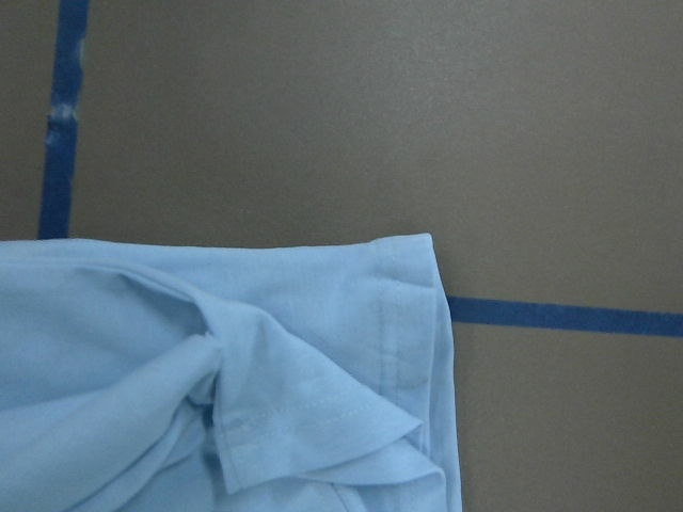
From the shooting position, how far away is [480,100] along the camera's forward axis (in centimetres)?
19.5

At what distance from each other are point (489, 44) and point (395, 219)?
81 mm

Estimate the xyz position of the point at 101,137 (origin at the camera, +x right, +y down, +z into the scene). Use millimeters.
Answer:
(-85, -42, 175)

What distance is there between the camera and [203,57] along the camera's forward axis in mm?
182

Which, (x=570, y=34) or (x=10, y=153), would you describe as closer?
(x=10, y=153)

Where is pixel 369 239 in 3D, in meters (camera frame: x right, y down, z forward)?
(0.010, -0.006, 0.186)

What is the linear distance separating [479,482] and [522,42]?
0.174 meters

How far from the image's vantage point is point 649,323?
0.655ft

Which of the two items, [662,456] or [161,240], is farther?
[662,456]

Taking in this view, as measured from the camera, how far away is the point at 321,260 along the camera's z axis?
0.570 ft

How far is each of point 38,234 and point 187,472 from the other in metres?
0.095

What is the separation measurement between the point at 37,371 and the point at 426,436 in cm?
13.2

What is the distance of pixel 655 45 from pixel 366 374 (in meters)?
0.183

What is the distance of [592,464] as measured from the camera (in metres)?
0.194

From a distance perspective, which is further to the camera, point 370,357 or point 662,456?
point 662,456

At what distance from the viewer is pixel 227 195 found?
0.180 m

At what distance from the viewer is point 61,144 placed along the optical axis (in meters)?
0.173

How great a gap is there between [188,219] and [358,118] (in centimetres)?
7.3

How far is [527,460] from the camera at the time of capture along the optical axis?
190 mm

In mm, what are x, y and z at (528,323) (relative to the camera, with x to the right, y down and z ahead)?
(72, 27, 193)

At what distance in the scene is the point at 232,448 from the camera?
159 mm
